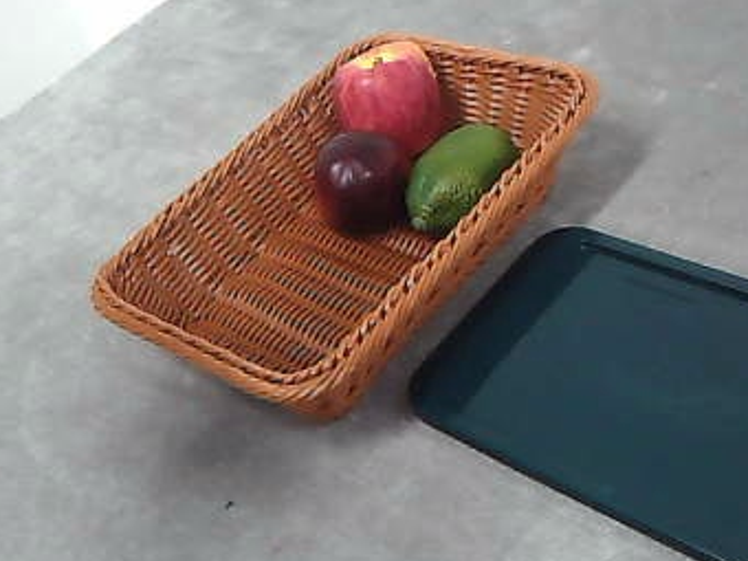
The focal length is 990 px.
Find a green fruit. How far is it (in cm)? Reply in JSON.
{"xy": [460, 172], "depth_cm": 56.9}
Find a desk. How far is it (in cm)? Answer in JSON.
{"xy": [34, 421], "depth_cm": 61.3}
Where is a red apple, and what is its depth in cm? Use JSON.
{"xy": [388, 89], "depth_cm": 61.8}
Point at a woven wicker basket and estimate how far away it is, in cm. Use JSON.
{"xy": [254, 273], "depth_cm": 63.4}
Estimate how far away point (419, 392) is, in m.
0.54
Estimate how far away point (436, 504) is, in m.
0.50
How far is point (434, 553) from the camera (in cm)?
48.1
